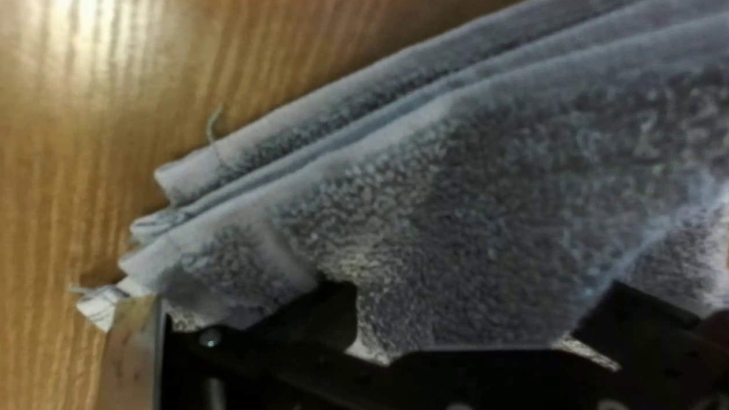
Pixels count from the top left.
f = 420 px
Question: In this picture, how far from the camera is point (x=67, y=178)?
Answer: Around 11.3 cm.

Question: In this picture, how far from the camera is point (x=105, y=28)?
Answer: Around 9.9 cm.

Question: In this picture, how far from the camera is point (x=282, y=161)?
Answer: Around 11.8 cm.

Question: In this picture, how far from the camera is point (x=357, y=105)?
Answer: Around 11.6 cm.

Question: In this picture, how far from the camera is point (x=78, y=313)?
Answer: Around 14.1 cm.

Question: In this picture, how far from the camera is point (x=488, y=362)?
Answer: Around 9.3 cm.

